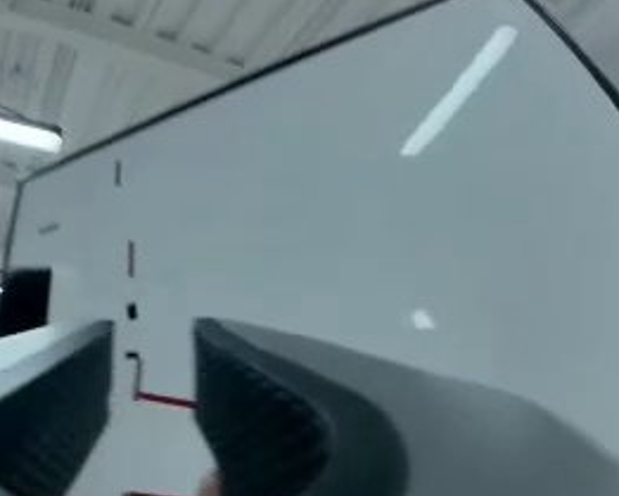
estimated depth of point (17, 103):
166.6 cm
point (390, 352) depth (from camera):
46.5 cm
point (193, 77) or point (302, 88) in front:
point (302, 88)
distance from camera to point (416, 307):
47.4 cm
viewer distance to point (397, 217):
50.9 cm
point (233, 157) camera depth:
59.1 cm
